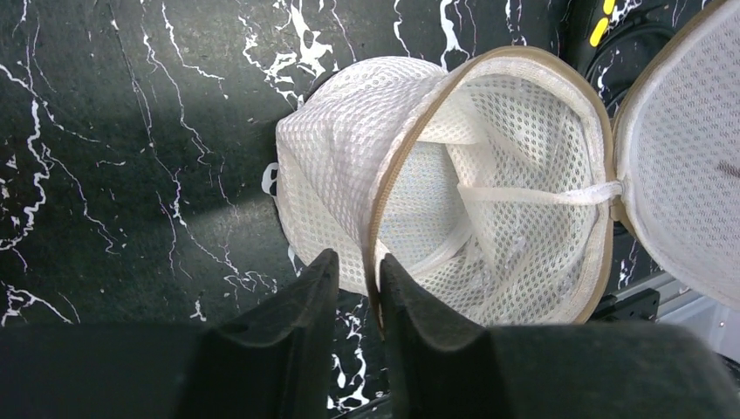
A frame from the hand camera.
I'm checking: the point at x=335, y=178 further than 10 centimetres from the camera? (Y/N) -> Y
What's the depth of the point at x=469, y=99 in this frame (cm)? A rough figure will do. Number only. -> 21
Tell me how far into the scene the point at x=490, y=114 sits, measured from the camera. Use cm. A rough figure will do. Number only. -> 21
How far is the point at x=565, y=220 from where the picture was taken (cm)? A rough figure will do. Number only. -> 21
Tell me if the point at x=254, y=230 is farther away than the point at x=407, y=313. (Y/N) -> Y
